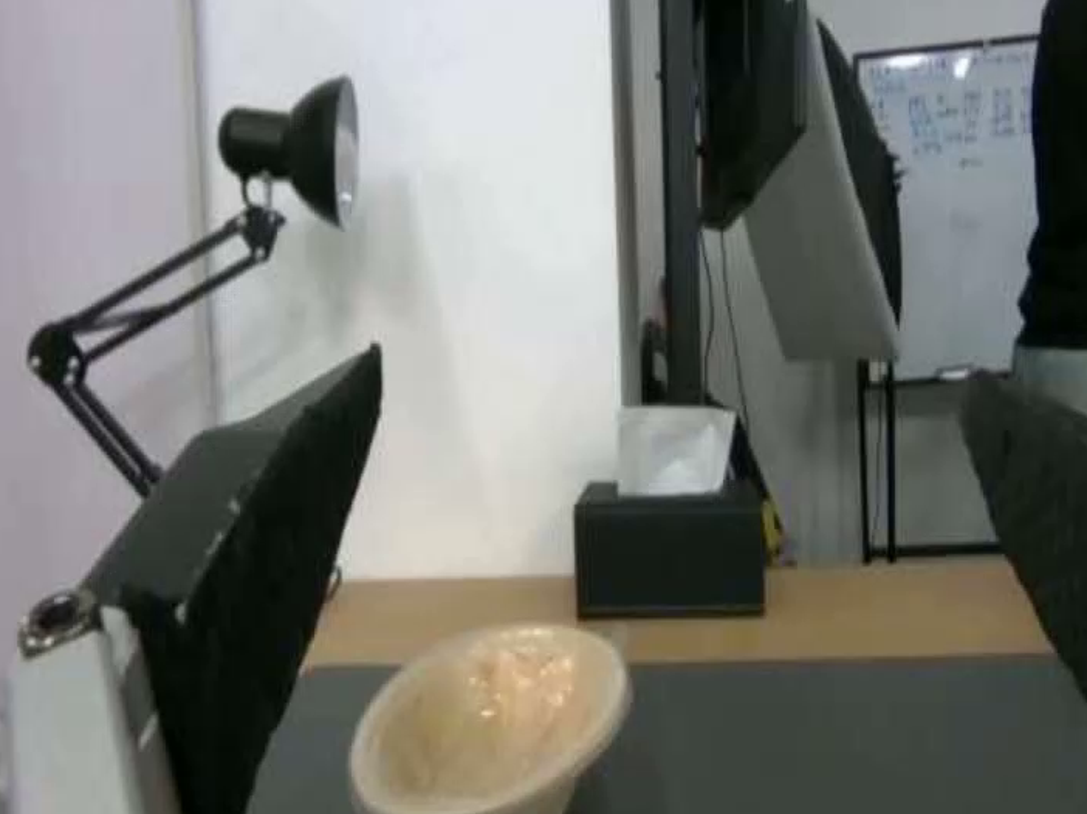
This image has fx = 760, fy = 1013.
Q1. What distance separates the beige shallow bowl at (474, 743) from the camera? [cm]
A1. Approximately 50.0 cm

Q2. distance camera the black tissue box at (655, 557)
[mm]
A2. Approximately 789 mm

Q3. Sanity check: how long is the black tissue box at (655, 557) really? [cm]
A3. Approximately 19.6 cm

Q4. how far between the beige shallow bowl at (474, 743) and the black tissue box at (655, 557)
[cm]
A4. Approximately 32.4 cm

